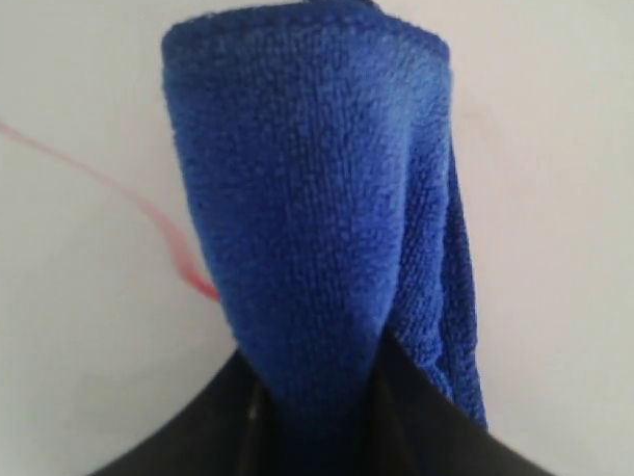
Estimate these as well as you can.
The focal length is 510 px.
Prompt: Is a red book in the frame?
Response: No.

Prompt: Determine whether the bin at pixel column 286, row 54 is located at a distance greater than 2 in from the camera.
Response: No bin in view, so I can't say.

Prompt: Can you tell if pixel column 47, row 293 is closer to the camera than pixel column 287, row 308?
Response: No.

Prompt: Pixel column 375, row 265 and pixel column 501, row 197: distance? Reply in plain English.
Response: The actual distance between pixel column 375, row 265 and pixel column 501, row 197 is close to 3.3 in.

